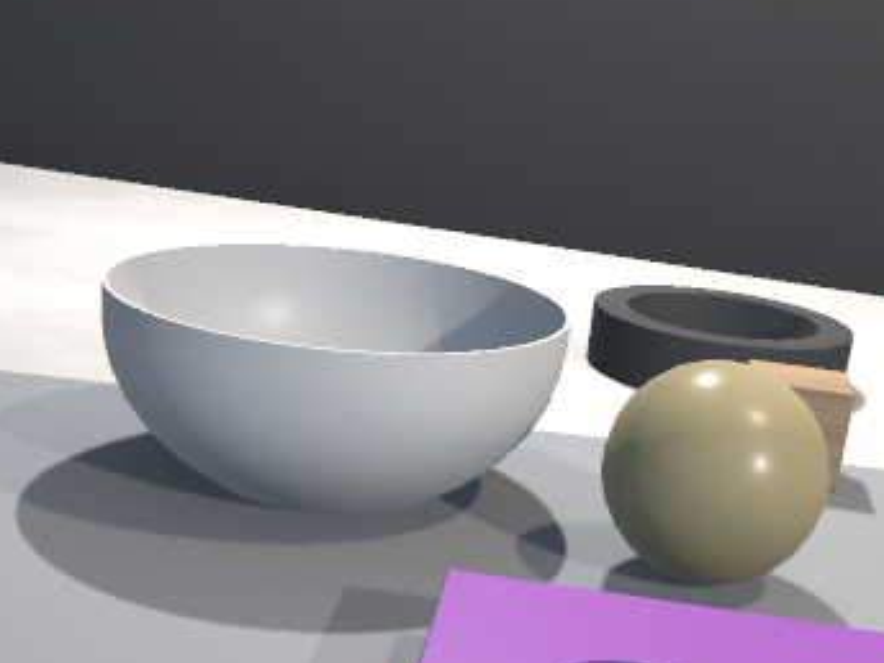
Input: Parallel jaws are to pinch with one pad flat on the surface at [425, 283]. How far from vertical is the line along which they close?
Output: 87 deg
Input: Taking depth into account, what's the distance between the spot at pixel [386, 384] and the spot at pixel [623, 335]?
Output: 23 cm
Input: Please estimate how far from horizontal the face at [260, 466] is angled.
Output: 52 deg
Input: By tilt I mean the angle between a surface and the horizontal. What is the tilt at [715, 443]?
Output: 59 deg
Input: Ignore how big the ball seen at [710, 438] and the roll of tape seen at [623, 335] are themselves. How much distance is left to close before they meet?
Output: 15 cm
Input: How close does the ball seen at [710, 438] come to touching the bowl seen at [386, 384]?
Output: 2 cm
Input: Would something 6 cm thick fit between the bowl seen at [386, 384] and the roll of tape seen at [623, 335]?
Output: yes
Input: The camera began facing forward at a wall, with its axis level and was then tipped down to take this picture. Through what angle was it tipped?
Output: 14 deg
